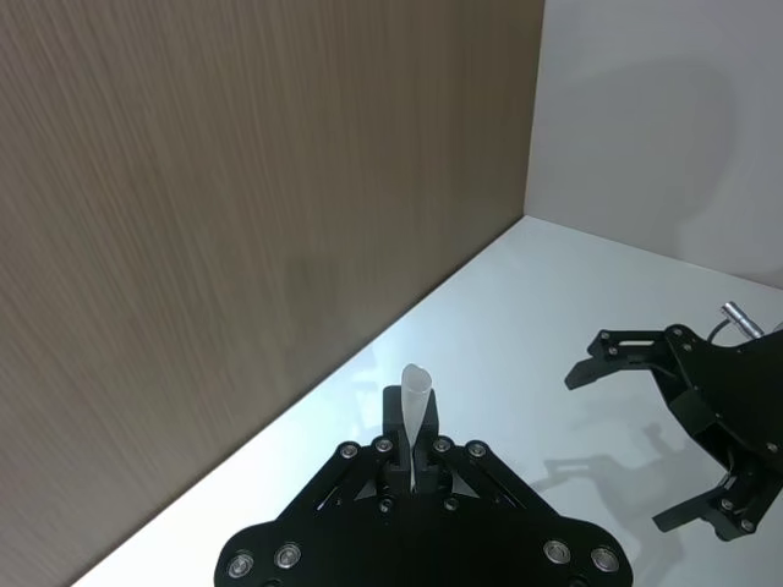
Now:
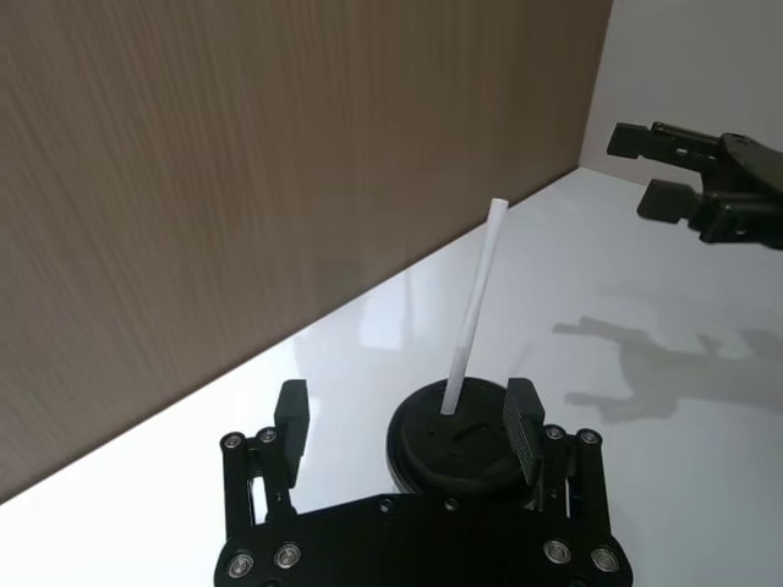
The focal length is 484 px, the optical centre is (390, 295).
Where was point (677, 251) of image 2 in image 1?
[613, 300]
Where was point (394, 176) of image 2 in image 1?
[350, 268]
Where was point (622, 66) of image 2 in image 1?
[550, 130]
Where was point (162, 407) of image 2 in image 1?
[153, 514]
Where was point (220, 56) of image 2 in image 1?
[181, 214]
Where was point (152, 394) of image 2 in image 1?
[143, 505]
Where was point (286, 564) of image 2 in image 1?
on the gripper
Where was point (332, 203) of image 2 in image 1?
[294, 305]
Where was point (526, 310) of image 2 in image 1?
[481, 376]
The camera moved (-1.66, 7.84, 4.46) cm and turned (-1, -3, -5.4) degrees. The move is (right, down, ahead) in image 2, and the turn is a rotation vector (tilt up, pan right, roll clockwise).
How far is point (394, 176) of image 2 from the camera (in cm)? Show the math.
Same point in image 1: (350, 268)
Lens distortion: small
With the camera's turn undone = (350, 268) rotated by (1, 3, 5.4) degrees = (378, 257)
Parallax in y = 257 - 176 = 81 px
Pixels from centre = 257 - 295 = -38 px
Depth = (focal length * move down - pixels from centre * move ahead) / parallax = (484 * 7.84 - (-38) * 4.46) / 81 = (3794.56 - (-169.48)) / 81 = 3964.04 / 81 = 48.9 cm
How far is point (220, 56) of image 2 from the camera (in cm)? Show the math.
Same point in image 1: (181, 214)
Lens distortion: small
With the camera's turn undone = (181, 214) rotated by (1, 3, 5.4) degrees = (218, 189)
Parallax in y = 189 - 56 = 133 px
Pixels from centre = 189 - 295 = -106 px
Depth = (focal length * move down - pixels from centre * move ahead) / parallax = (484 * 7.84 - (-106) * 4.46) / 133 = (3794.56 - (-472.76)) / 133 = 4267.32 / 133 = 32.1 cm
